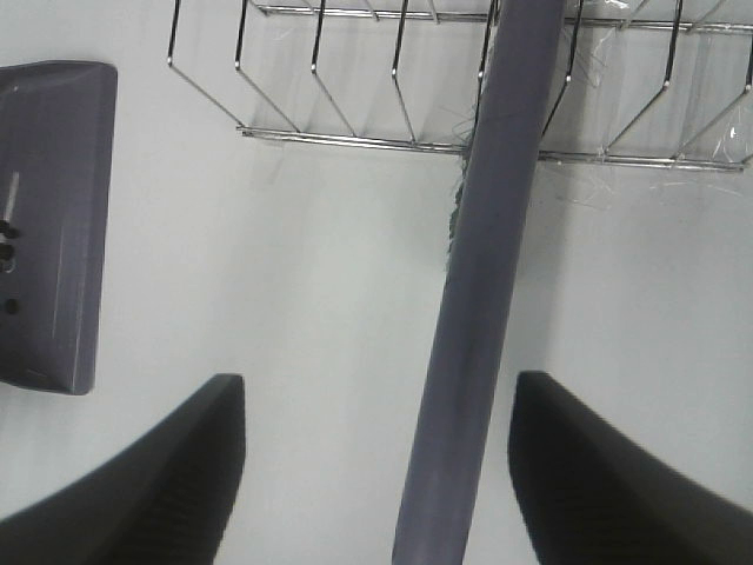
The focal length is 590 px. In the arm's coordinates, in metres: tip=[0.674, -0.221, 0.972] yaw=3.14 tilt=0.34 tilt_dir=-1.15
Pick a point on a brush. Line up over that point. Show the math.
Brush: at (488, 296)
Going straight down, the gripper lands at: (424, 291)
Offset right in the picture ≈ 0.031 m
Offset up in the picture ≈ 0.012 m
Picture right, in the arm's axes = (cos(yaw), sin(yaw)) = (cos(3.14), sin(3.14)) = (-1.000, 0.002)
Picture up, in the arm's axes = (-sin(yaw), cos(yaw)) = (-0.002, -1.000)
Move = offset right * picture right + offset up * picture up = 0.031 * (-1.000, 0.002) + 0.012 * (-0.002, -1.000) = (-0.031, -0.012) m
Target = tip + move = (0.674, -0.221) + (-0.031, -0.012) = (0.643, -0.233) m
Length of the move = sqrt((-0.031)^2 + (-0.012)^2) = 0.033 m
Lined up before the move (within 0.02 m)? 0.033 >= 0.02, so no
